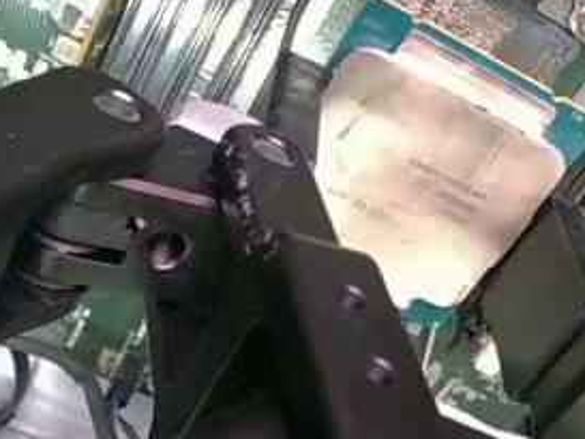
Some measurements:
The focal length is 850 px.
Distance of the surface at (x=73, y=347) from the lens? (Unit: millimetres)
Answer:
Approximately 277 mm.
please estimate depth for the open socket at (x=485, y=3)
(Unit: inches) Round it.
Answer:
Approximately 8 in.
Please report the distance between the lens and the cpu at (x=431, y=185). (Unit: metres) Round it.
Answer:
Approximately 0.15 m.
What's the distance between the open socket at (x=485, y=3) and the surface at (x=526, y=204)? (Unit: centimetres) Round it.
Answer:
Approximately 7 cm.
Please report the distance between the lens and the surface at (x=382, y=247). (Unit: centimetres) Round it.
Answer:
Approximately 16 cm.
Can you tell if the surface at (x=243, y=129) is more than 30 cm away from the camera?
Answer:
No.
